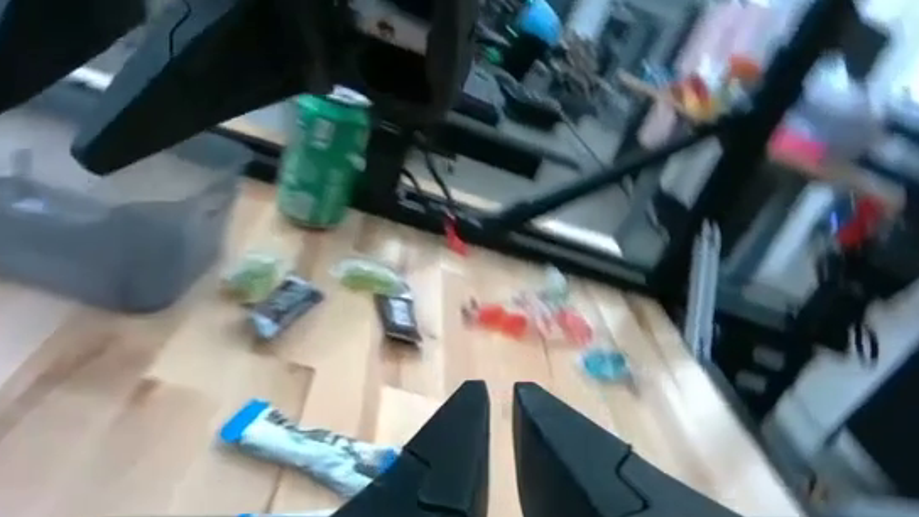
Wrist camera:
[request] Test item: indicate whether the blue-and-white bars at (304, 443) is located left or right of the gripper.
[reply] left
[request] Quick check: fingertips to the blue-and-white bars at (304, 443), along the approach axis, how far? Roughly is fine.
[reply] 14 cm
